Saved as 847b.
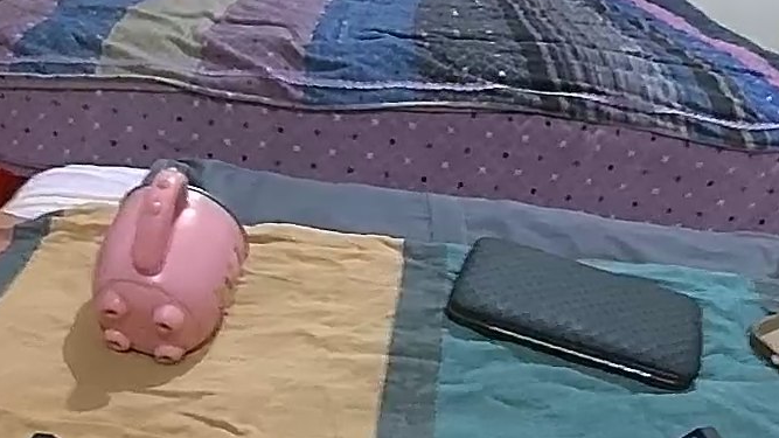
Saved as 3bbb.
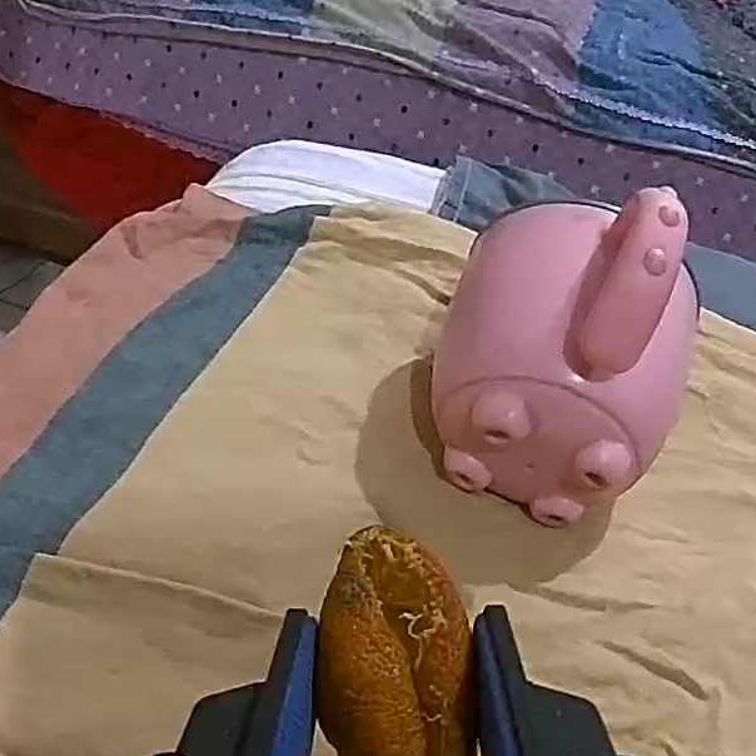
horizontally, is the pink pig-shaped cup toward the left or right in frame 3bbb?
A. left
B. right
B
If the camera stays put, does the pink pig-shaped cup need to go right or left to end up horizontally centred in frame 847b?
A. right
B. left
A
